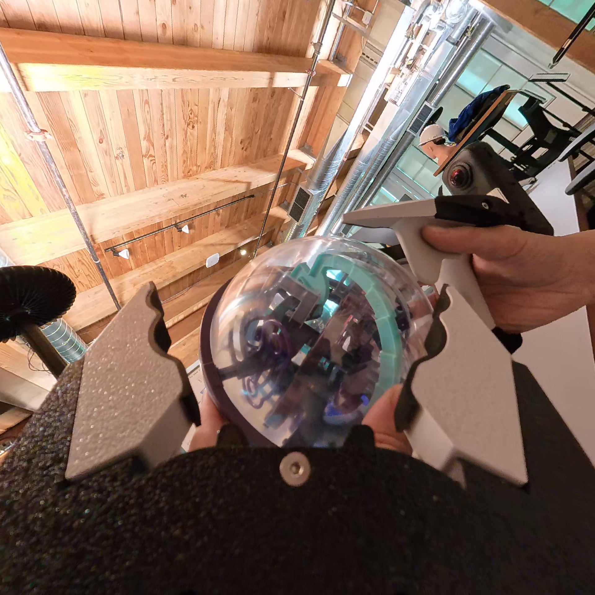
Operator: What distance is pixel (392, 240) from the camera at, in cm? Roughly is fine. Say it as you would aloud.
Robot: one hundred fifty-four centimetres
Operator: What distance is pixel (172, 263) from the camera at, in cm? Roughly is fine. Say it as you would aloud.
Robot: three hundred eighty-two centimetres
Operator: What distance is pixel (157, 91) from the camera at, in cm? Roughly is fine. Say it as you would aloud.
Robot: two hundred twenty-one centimetres
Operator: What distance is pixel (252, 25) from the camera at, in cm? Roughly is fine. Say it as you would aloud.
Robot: two hundred forty-one centimetres
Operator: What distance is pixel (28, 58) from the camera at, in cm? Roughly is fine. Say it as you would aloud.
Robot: one hundred thirty-six centimetres
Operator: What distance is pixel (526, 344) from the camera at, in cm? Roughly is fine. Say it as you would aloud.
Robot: forty-two centimetres
